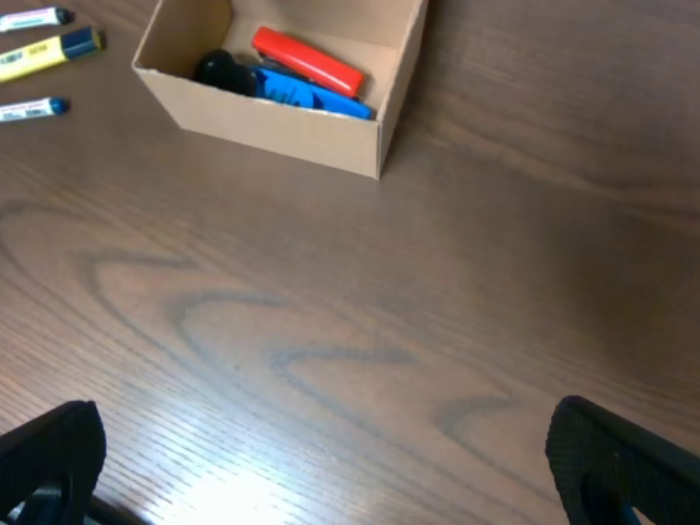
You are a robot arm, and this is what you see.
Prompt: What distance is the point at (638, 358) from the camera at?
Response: 37.4cm

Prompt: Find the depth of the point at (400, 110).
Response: 41.9cm

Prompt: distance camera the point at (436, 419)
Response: 36.9cm

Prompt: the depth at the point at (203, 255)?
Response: 40.4cm

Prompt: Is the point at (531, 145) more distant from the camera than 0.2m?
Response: Yes

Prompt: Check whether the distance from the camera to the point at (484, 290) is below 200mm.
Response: No

